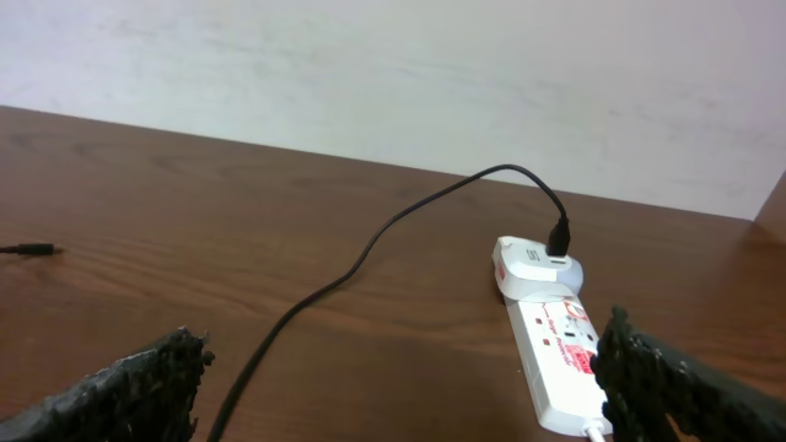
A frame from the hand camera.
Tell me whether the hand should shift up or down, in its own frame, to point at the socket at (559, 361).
down
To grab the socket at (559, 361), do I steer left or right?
right
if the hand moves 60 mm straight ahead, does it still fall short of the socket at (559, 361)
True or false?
true
